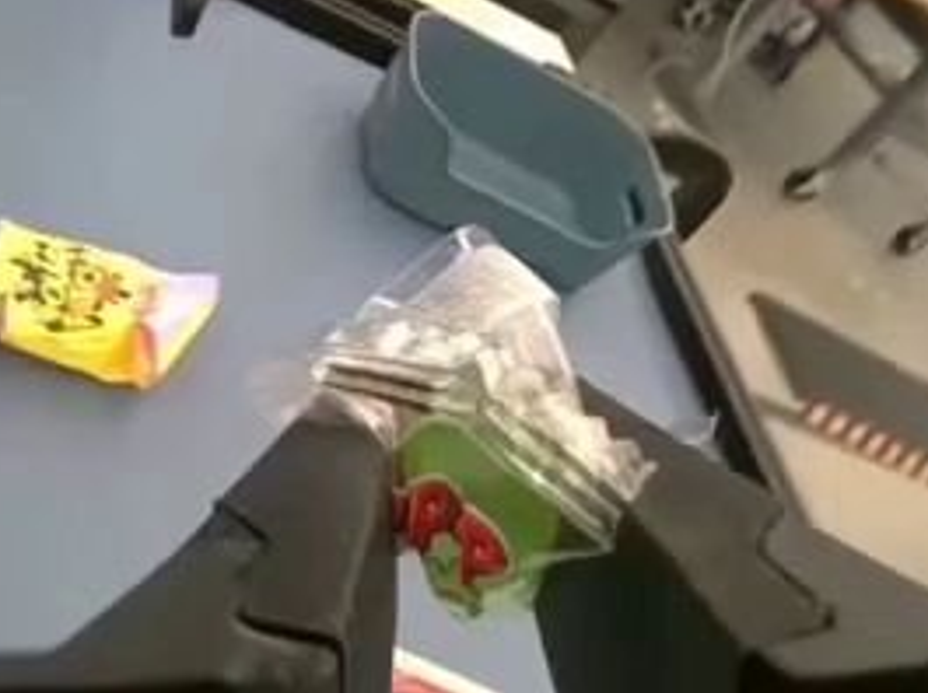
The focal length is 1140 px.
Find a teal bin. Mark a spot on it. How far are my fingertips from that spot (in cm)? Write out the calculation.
Where the fingertips would meet: pixel (453, 404), depth ≈ 10.9 cm
Teal bin: pixel (502, 152), depth ≈ 62.2 cm
Ahead = object depth − fingertip depth = 62.2 − 10.9 = 51.3 cm
Right of the fingertips ≈ 7.6 cm
Down from the fingertips ≈ -5.0 cm
Distance = √(ahead² + right² + down²) = √(51.3² + 7.6² + (-5.0)²) = 52.1 cm
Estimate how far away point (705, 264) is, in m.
2.962
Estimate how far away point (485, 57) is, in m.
0.597
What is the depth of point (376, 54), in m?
0.641
